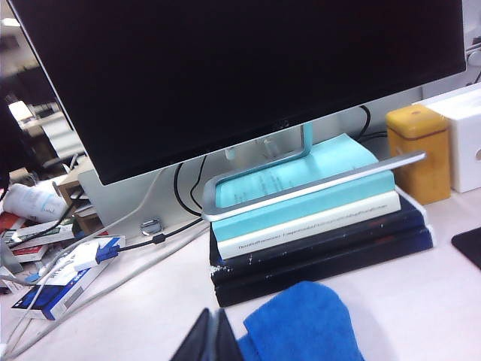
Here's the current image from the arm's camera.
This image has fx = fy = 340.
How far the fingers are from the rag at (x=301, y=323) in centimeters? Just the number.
30.5
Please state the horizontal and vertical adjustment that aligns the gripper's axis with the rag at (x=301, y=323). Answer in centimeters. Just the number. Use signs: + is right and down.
[6.6, 24.3]
